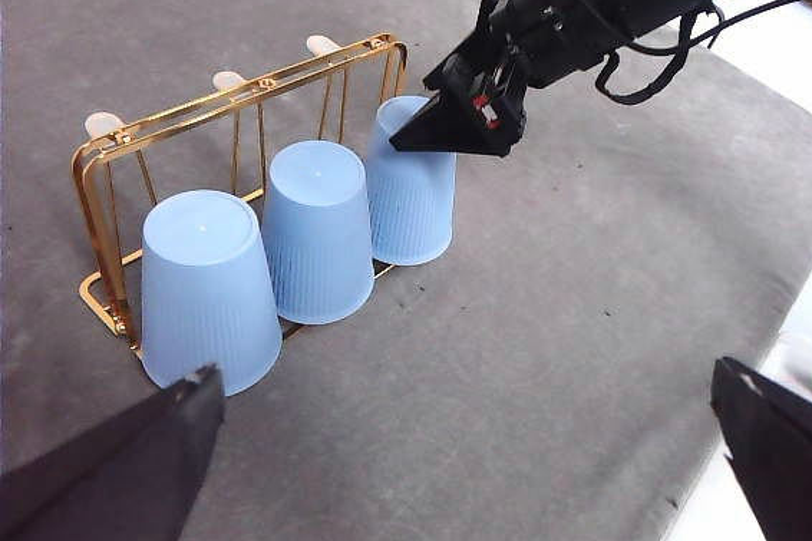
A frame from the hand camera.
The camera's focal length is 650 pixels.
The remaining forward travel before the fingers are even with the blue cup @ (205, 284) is 20 cm.
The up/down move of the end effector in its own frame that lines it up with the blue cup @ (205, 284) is 8 cm down.
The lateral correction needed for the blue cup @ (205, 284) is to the left.
